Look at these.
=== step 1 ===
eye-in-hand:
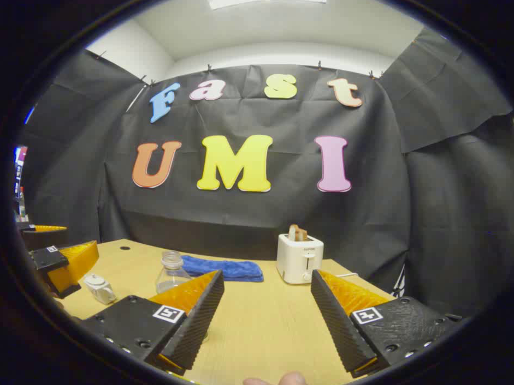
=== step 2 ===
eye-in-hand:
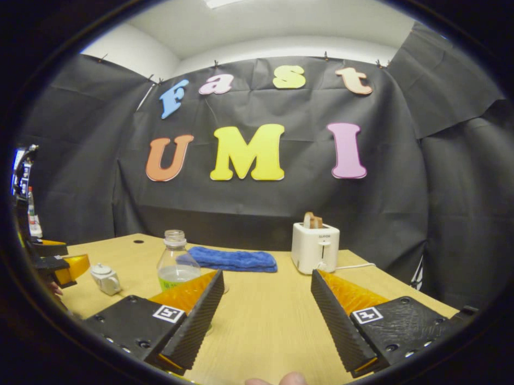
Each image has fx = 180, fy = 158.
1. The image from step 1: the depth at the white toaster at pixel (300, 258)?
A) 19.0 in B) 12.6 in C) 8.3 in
A
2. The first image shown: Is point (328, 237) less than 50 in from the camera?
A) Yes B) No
A
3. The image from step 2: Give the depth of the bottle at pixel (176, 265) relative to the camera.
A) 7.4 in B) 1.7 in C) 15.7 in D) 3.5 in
A
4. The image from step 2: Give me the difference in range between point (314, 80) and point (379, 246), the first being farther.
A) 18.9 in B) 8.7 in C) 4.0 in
B
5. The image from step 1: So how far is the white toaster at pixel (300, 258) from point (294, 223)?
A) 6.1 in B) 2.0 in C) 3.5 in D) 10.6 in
D
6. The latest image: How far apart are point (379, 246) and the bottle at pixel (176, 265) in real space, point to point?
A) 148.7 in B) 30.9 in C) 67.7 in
B
